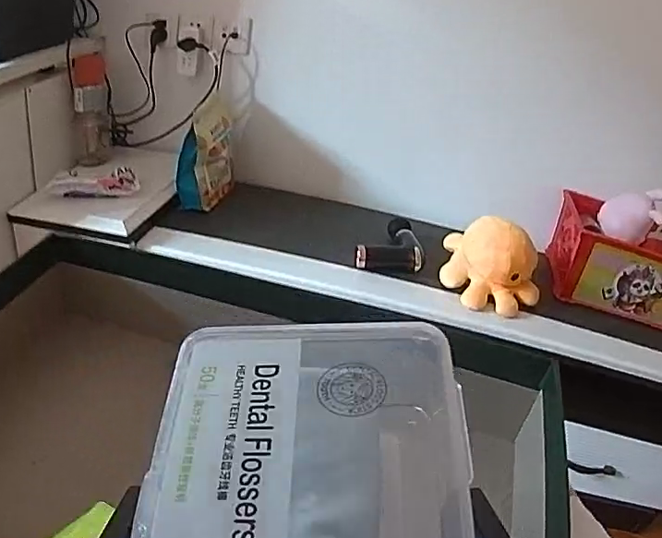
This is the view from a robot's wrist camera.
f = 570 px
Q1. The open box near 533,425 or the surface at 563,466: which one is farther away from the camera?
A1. The open box near 533,425.

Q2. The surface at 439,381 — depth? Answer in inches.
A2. I'd say 4.5 in.

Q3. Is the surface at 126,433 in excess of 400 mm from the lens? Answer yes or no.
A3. No

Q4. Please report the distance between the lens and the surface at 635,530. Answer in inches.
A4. It's roughly 42.0 in from the lens.

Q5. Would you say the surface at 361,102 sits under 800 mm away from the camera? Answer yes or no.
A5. No

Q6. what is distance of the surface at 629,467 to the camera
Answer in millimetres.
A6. Roughly 988 mm from the viewpoint.

